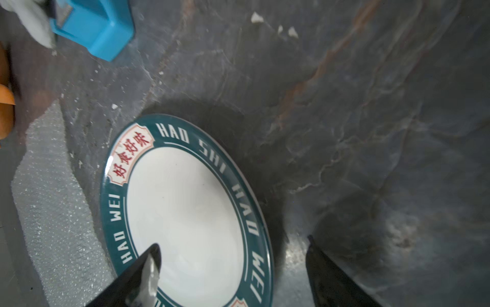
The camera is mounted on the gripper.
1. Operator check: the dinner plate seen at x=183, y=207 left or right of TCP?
left
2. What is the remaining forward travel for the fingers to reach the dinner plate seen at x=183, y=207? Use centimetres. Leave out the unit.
4.6
